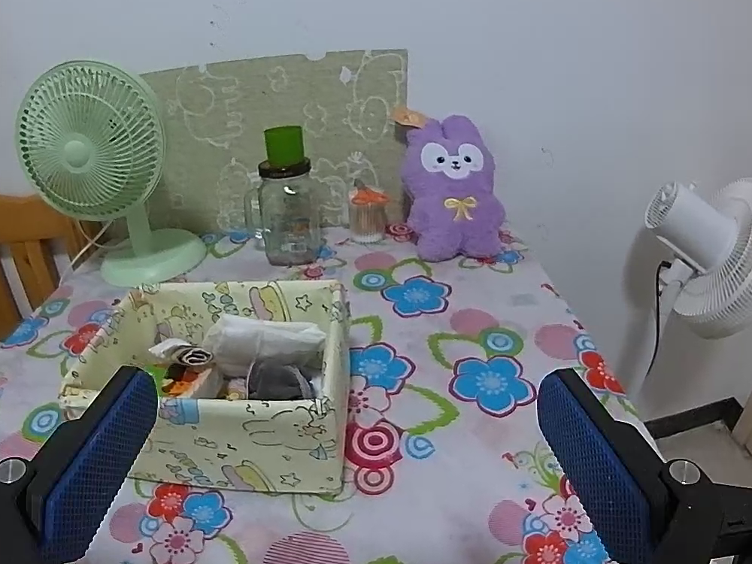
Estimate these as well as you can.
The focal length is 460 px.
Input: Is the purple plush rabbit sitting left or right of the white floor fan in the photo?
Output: left
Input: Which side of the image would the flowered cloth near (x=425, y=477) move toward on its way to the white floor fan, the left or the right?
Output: right
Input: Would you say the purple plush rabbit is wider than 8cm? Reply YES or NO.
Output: YES
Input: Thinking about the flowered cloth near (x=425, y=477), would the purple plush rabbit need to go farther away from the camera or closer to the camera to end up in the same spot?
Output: closer
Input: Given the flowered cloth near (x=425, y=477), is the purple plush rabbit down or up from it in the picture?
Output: up
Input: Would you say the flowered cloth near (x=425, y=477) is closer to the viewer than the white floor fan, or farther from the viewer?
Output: closer
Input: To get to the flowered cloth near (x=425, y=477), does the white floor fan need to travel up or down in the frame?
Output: down
